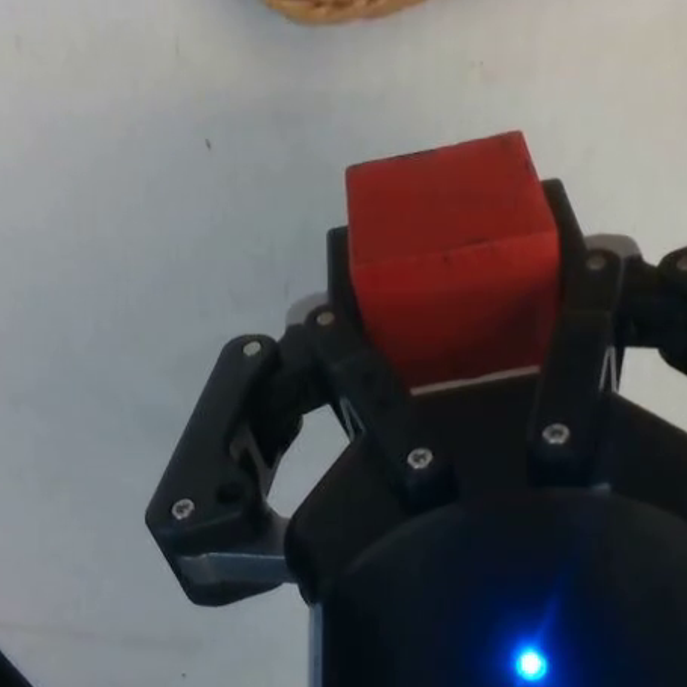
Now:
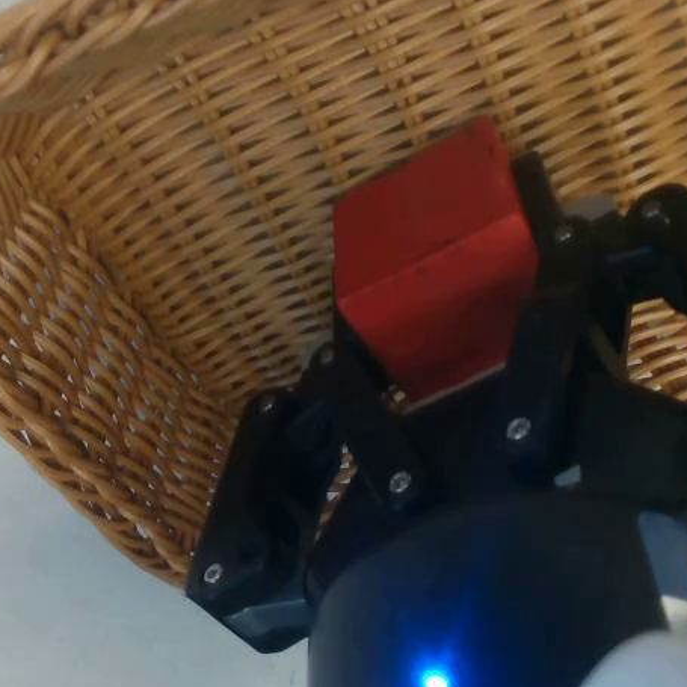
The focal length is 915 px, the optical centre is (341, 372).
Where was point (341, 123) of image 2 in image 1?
out of view
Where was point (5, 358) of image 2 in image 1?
out of view
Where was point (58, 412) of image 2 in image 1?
out of view
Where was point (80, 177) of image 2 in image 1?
out of view
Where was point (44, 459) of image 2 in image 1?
out of view
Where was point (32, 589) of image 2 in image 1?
[60, 103]
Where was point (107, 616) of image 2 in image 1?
[126, 159]
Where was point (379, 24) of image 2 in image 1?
out of view
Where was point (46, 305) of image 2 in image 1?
out of view
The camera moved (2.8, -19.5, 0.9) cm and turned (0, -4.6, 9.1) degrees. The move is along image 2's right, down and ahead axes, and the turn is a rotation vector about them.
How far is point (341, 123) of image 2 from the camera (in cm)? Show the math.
Match in image 1: out of view, so can't triangulate
Estimated depth ≈ 25.5 cm
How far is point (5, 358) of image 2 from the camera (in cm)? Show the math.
Match in image 1: out of view, so can't triangulate
Estimated depth ≈ 25.3 cm
